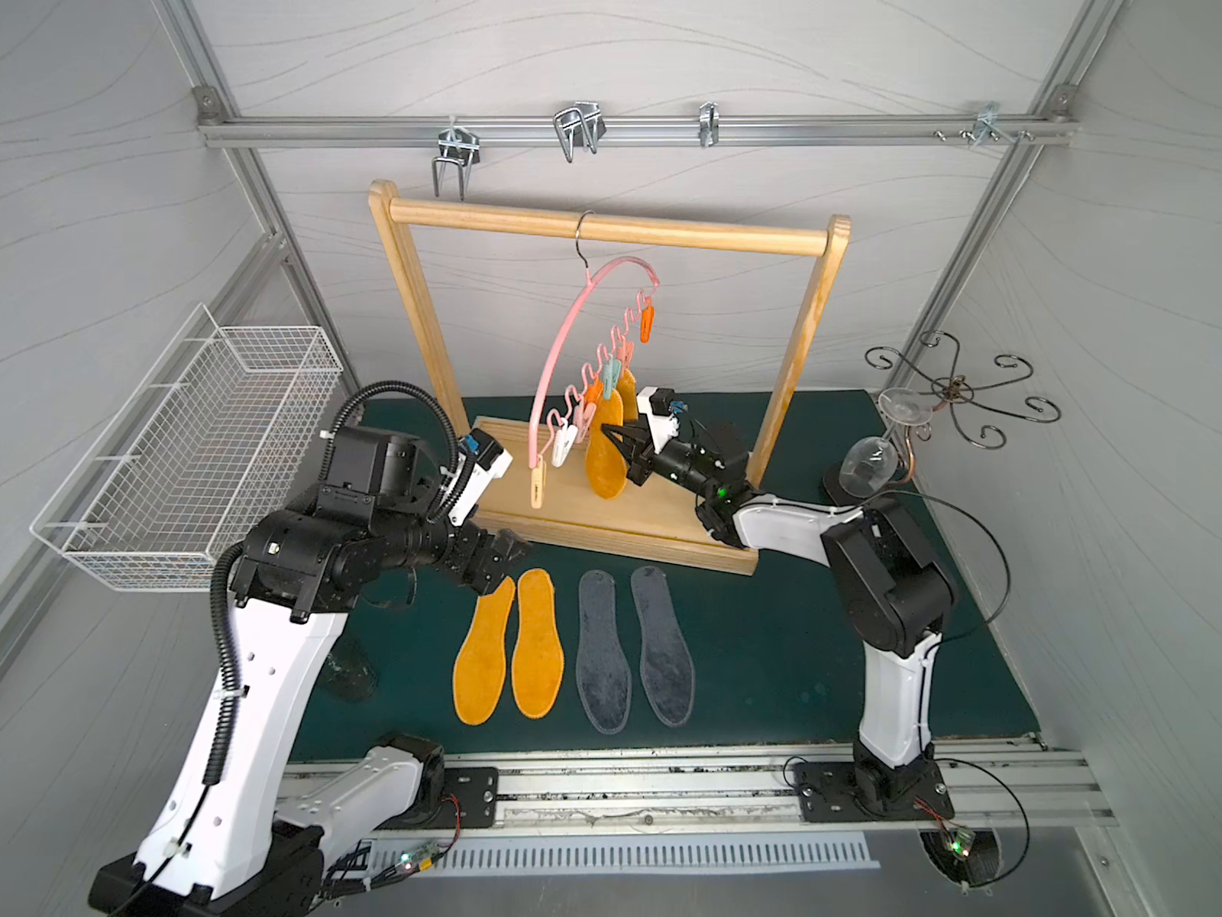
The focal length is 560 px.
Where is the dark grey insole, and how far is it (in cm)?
(668, 673), 85.6 cm
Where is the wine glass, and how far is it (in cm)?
(870, 464), 87.5 cm
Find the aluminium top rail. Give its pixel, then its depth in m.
(1048, 128), 0.801 m
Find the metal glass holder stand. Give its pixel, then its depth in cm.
(895, 372), 120.2 cm
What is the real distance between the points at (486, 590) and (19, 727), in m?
0.456
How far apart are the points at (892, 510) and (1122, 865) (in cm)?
62.4
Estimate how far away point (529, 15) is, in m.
0.739
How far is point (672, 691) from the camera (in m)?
0.838
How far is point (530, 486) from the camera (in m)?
0.675
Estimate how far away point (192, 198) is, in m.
0.773
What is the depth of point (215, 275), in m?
0.815
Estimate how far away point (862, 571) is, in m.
0.537
